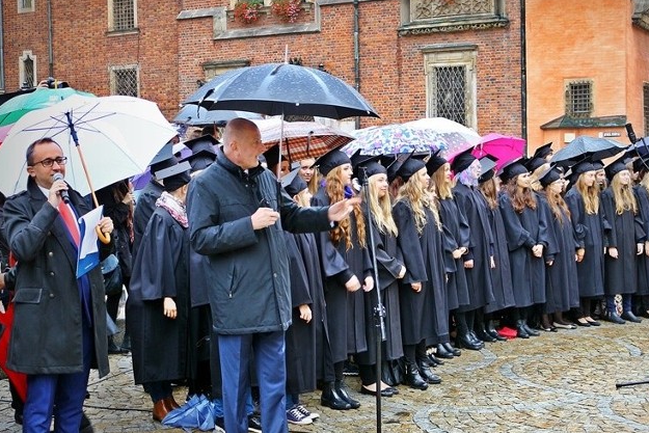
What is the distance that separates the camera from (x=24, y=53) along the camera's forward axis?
32.6 m

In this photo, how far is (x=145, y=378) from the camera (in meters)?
7.65

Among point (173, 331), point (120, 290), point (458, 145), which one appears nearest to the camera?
point (173, 331)

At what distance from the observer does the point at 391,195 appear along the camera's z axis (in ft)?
33.3

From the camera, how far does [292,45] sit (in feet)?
91.3

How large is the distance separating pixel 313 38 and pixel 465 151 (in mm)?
16558

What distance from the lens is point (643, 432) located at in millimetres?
7154

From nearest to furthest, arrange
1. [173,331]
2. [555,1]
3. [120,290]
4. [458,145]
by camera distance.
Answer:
1. [173,331]
2. [120,290]
3. [458,145]
4. [555,1]

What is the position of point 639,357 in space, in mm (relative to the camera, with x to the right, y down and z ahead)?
(3600, 1616, 10201)

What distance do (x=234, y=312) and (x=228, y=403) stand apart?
0.67 meters

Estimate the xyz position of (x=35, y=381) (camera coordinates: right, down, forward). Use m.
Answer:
(-1.82, 1.05, 5.83)

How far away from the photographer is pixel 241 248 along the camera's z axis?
6.03 meters

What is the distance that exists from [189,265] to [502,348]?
490 centimetres

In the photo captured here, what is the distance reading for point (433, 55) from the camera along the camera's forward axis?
26350mm

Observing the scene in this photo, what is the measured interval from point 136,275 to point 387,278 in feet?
8.62

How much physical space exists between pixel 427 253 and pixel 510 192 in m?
3.02

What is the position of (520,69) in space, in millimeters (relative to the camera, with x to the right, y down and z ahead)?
(5461, -4105, 25097)

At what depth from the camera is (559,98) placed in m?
24.5

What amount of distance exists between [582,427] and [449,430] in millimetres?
1095

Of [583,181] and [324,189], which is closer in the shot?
[324,189]

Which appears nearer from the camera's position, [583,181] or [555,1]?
[583,181]

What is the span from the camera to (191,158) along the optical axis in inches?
325

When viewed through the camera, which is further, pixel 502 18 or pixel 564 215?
pixel 502 18
